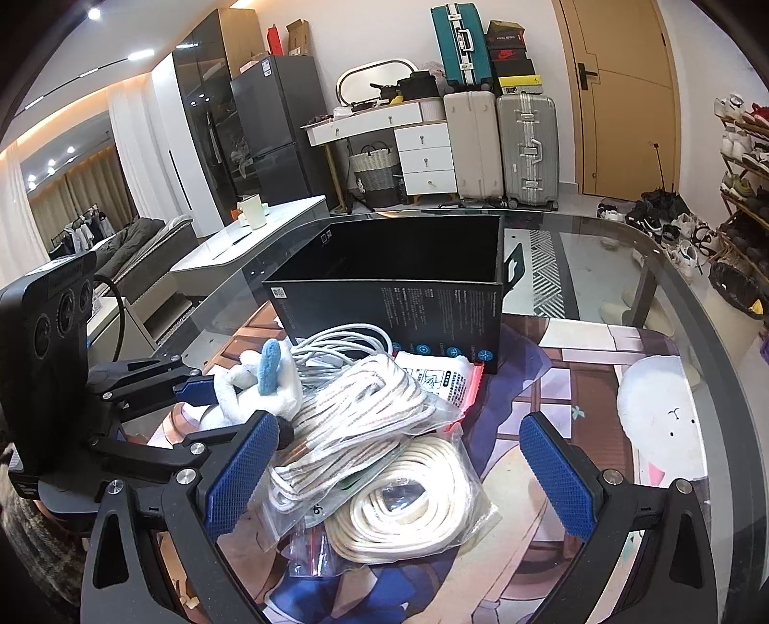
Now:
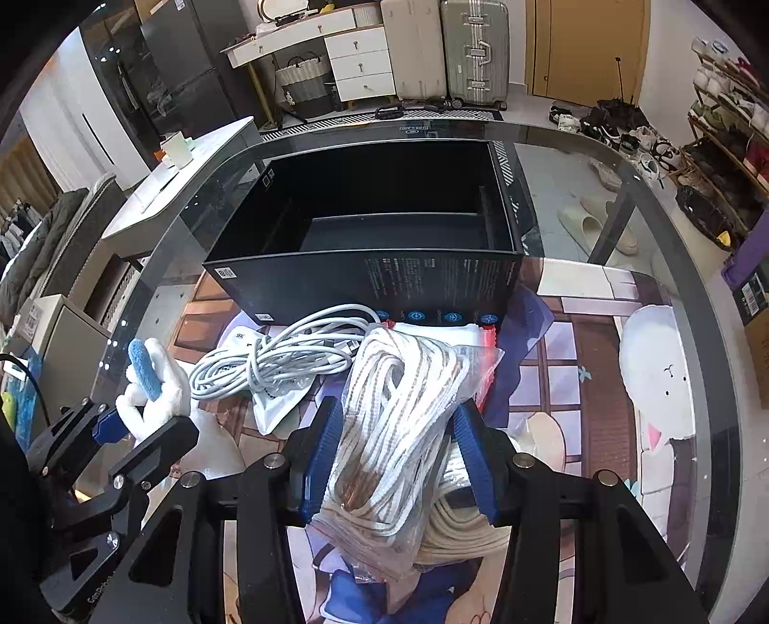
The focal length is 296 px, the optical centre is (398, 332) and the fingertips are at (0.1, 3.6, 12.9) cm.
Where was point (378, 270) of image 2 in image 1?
[391, 299]
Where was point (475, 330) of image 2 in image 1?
[464, 361]
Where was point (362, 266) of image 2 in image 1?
[379, 295]
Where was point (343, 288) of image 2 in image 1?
[365, 316]
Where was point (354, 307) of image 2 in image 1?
[369, 327]
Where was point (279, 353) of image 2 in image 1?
[301, 352]
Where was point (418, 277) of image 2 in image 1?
[421, 307]
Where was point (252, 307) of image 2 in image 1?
[293, 329]
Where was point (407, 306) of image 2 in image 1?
[416, 339]
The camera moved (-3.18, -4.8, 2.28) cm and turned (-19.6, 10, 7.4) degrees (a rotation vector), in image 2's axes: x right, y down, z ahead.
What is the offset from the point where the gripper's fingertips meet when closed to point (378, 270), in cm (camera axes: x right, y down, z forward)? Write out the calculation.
Match in image 1: (391, 299)
Lens distortion: small
Without the rotation = (391, 299) rotated by (19.6, -10, -7.4) degrees = (323, 191)
Shift in y = 191 - 270 = -79 px
Pixels from centre = 191 - 332 = -141 px
Depth = (focal length * move down - pixels from centre * move ahead) / shift = (296 * (-4.8) - (-141) * 2.28) / (-79) = (-1420.8 - (-321.48)) / (-79) = -1099.32 / (-79) = 13.9 cm
Right of the camera = (x - centre x) * depth / focal length = (378 - 398) * 13.9 / 296 = -0.9 cm
Down from the camera = (y - centre y) * depth / focal length = (270 - 332) * 13.9 / 296 = -2.9 cm
Offset = (right, down, depth) - fingertips = (-0.9, -2.9, 13.9) - (0.1, 3.6, 12.9) = (-1.0, -6.5, 1.0) cm
Would the fingertips close on that exact spot? no
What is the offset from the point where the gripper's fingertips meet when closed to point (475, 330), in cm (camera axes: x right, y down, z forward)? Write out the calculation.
Match in image 1: (464, 361)
Lens distortion: small
Without the rotation = (464, 361) rotated by (19.6, -10, -7.4) degrees = (409, 253)
Shift in y = 253 - 330 = -77 px
Pixels from centre = 253 - 332 = -79 px
Depth = (focal length * move down - pixels from centre * move ahead) / shift = (296 * (-4.8) - (-79) * 2.28) / (-77) = (-1420.8 - (-180.12)) / (-77) = -1240.68 / (-77) = 16.1 cm
Right of the camera = (x - centre x) * depth / focal length = (475 - 398) * 16.1 / 296 = 4.2 cm
Down from the camera = (y - centre y) * depth / focal length = (330 - 332) * 16.1 / 296 = -0.1 cm
Offset = (right, down, depth) - fingertips = (4.2, -0.1, 16.1) - (0.1, 3.6, 12.9) = (4.1, -3.7, 3.2) cm
Would the fingertips close on that exact spot? no
